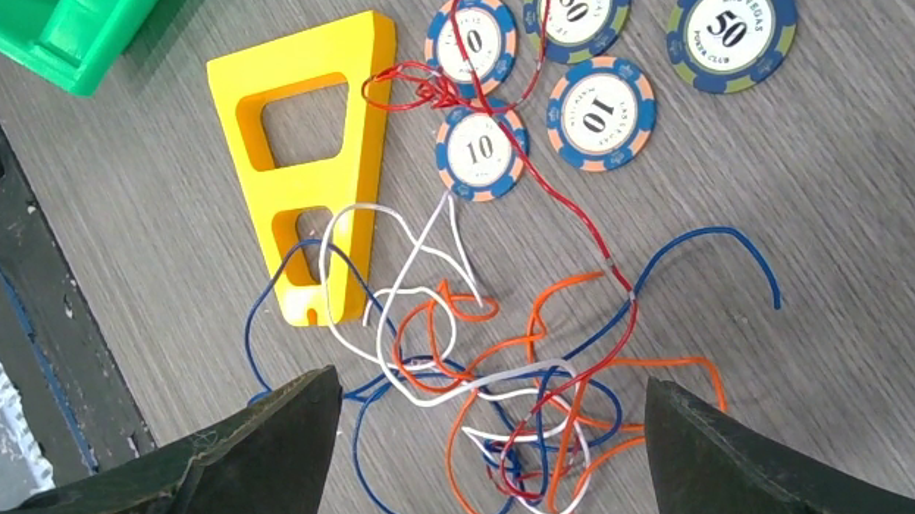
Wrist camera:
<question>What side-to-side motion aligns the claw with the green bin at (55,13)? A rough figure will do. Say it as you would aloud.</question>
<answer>Left two hundred four millimetres</answer>
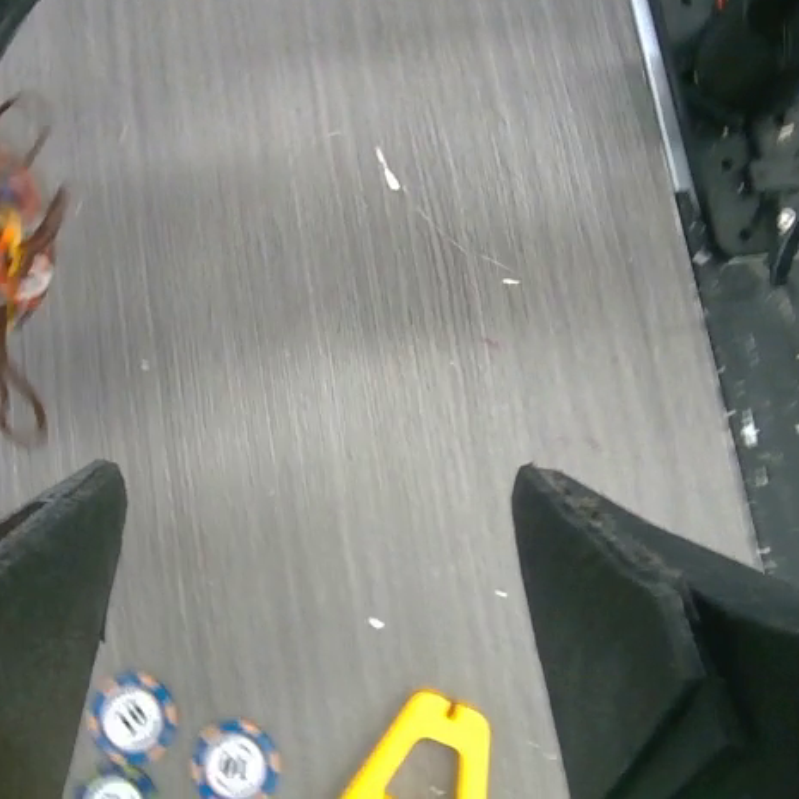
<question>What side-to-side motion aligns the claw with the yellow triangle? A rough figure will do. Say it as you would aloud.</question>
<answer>Right forty-six millimetres</answer>
